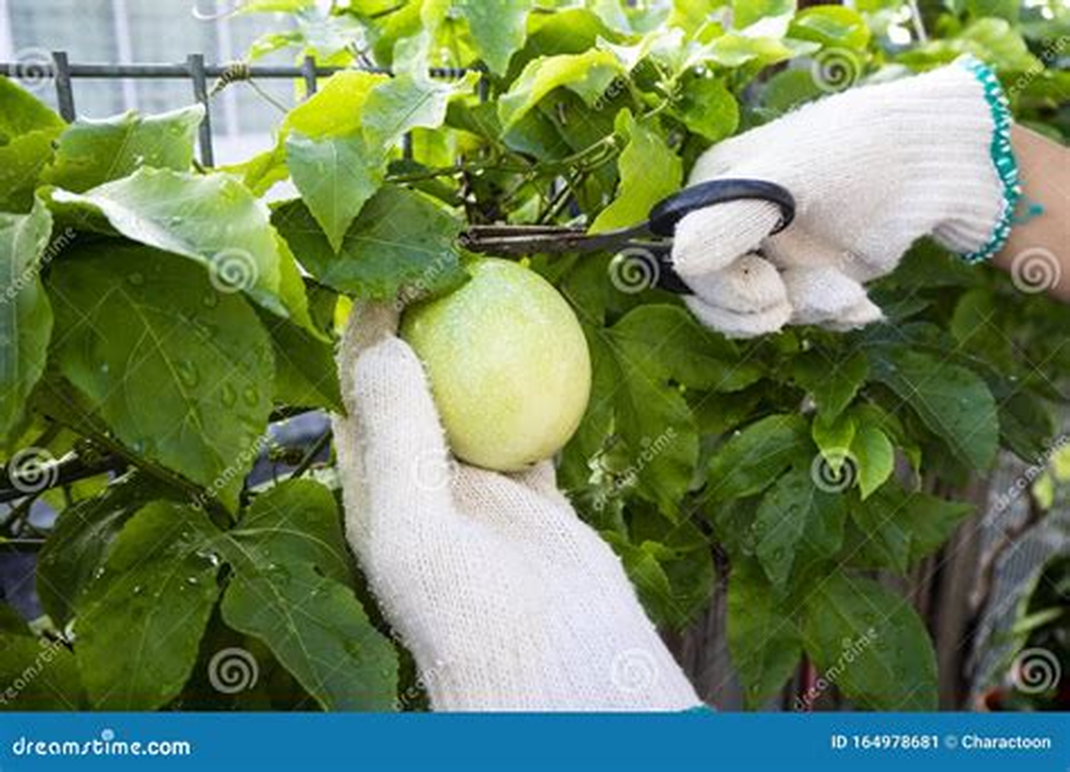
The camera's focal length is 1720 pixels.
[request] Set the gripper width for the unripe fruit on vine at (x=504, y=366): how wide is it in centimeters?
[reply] 7.6cm
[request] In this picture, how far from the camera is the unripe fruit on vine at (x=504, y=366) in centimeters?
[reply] 61.4cm
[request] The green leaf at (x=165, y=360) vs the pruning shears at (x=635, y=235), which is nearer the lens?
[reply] the green leaf
